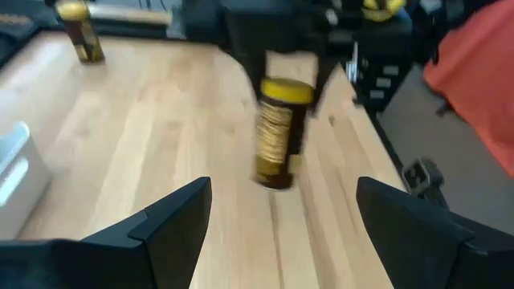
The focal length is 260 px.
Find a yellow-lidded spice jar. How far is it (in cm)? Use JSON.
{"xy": [286, 99], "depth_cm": 24.4}
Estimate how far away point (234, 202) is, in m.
0.369
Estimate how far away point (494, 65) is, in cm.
178.4
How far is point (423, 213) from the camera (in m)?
0.072
